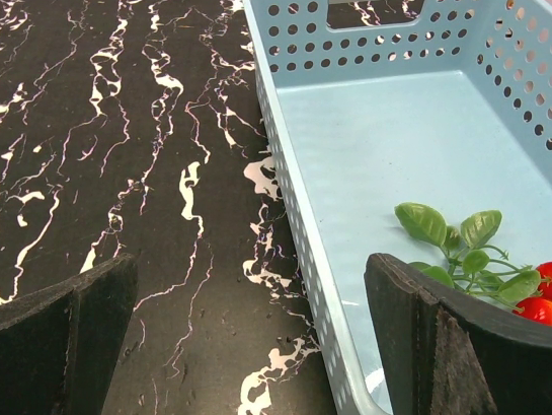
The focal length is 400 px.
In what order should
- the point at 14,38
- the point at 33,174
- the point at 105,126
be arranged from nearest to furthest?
the point at 33,174, the point at 105,126, the point at 14,38

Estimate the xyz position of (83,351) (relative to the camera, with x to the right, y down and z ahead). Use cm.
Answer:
(-5.1, 3.8, 10.3)

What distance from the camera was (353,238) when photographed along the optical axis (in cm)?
25.7

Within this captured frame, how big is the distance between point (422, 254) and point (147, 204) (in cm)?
18.4

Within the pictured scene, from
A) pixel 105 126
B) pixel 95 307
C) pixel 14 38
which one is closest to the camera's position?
pixel 95 307

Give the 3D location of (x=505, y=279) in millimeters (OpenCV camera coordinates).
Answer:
(136, 42, 233)

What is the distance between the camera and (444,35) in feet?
1.116

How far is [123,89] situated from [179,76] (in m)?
0.051

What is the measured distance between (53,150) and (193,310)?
175 millimetres

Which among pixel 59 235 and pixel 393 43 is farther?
pixel 393 43

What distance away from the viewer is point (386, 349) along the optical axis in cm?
12.7

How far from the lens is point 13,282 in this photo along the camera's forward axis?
23.2 centimetres

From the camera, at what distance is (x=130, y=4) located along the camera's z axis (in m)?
0.438

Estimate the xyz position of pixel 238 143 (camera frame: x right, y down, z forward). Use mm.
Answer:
(-29, -49, 309)

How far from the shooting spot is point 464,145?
0.308 m

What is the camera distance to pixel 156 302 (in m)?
0.227

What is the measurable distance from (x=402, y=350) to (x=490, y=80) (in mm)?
301

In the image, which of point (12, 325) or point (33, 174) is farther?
point (33, 174)

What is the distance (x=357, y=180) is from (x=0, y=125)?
28.3cm

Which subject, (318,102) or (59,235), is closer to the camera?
(59,235)

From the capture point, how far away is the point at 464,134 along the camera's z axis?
12.41 inches

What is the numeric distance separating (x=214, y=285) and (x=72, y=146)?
16.5 centimetres

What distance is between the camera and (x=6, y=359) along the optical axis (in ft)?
0.238
